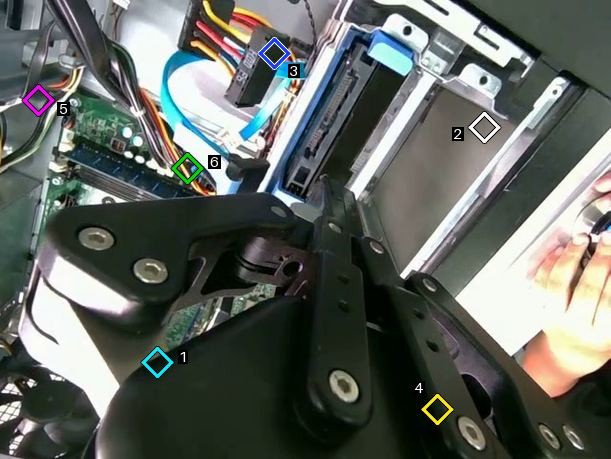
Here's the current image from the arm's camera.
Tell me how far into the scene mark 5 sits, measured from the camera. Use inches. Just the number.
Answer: 11
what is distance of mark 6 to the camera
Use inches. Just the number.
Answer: 10
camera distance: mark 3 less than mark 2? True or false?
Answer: true
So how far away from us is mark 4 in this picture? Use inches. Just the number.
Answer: 3
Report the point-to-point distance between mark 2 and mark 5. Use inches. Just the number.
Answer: 13
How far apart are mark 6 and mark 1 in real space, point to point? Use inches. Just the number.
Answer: 9
